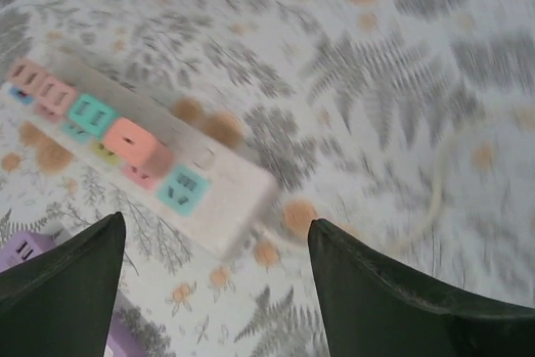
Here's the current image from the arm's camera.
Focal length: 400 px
Input: How far ahead, along the approach direction, is the white power strip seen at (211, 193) from the gripper fingers? (Unit: cm) Round it.
Output: 11
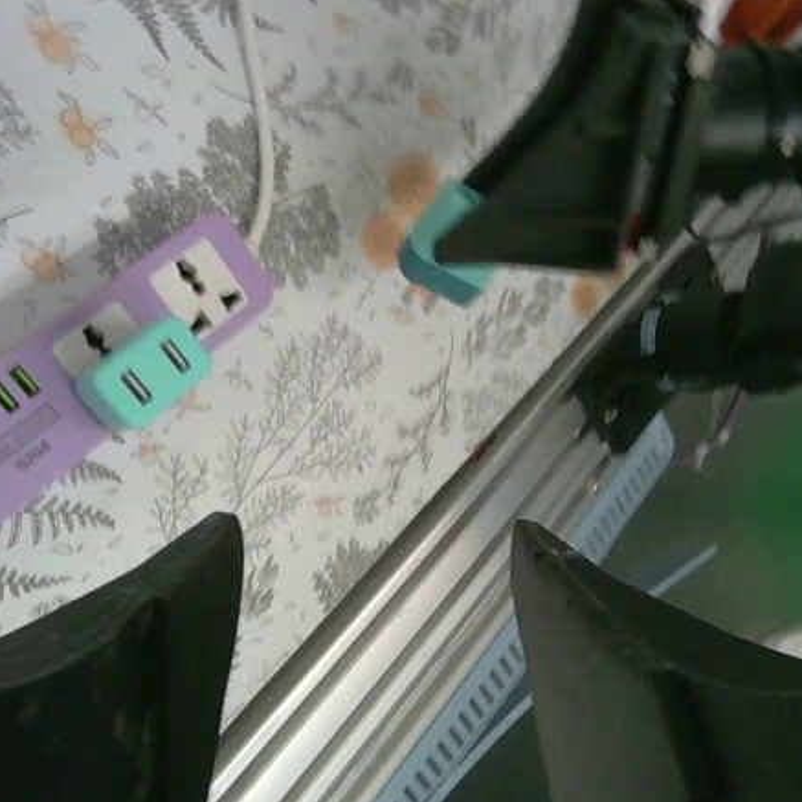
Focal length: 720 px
Input: How far ahead, along the approach direction, is the teal plug seen at (153, 369) from the gripper fingers? (Unit: cm) Round it.
Output: 10
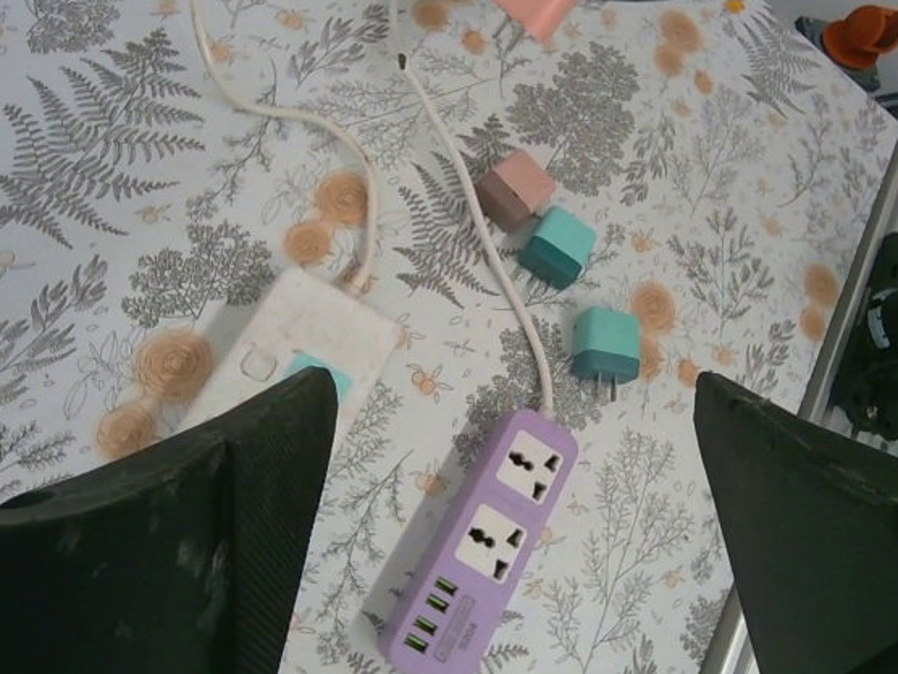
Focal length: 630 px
Input: How far ahead, along the approach direction, is the teal adapter seen at (558, 249) from the gripper fingers? (Unit: cm) Round it.
Output: 23
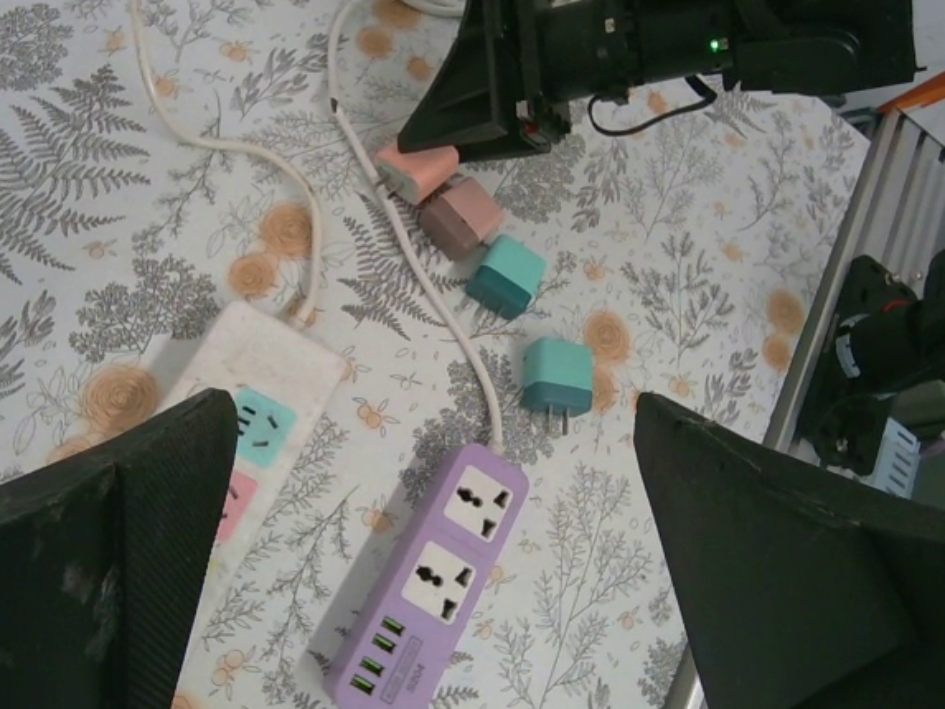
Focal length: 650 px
Input: How far ahead, along the approach direction, is the teal adapter seen at (505, 284) from the gripper fingers? (Unit: cm) Round it.
Output: 22
